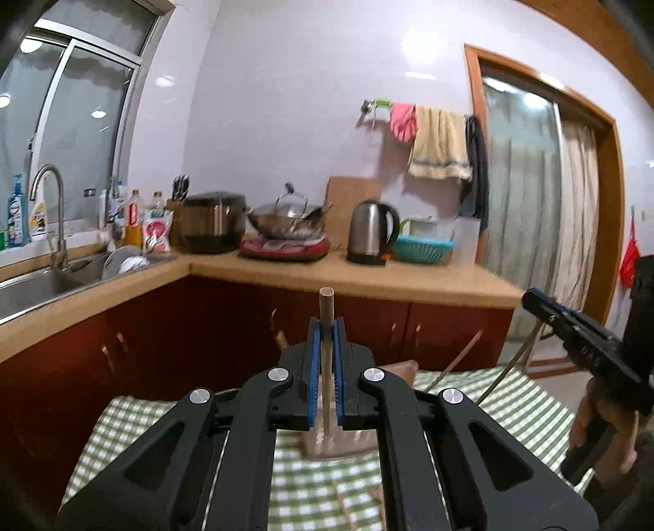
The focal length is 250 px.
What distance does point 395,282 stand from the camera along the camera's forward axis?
0.723 metres

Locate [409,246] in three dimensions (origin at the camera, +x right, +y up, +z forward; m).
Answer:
(0.322, 0.066, 0.956)

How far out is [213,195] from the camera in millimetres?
901

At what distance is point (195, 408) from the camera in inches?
2.09

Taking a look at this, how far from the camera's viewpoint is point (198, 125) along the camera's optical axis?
1.285m

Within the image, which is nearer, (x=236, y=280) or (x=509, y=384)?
(x=509, y=384)

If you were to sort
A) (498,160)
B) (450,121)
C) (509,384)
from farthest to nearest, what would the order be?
(498,160) → (450,121) → (509,384)

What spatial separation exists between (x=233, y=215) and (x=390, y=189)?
0.748 metres

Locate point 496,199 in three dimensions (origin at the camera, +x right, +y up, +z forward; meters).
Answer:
(1.094, 0.416, 1.328)

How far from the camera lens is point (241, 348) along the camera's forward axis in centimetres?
82.5

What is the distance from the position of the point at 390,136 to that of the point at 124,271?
1289 millimetres

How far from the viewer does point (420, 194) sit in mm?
1165

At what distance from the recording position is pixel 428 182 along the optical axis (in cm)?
114.4

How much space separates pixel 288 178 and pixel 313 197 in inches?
6.78

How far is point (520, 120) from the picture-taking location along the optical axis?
1162 mm

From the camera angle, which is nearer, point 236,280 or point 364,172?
point 236,280

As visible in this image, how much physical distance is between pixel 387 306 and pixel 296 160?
35.96 inches
